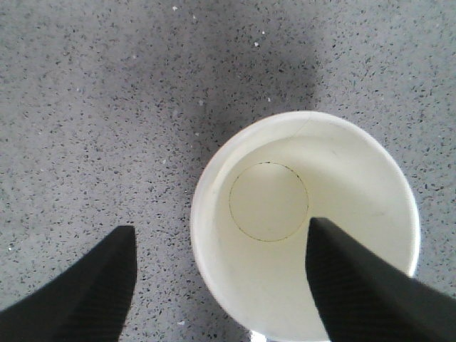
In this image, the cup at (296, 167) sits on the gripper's right.
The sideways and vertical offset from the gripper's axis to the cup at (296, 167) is 0.051 m to the right and 0.021 m down.
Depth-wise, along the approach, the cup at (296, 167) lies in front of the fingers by 0.113 m.
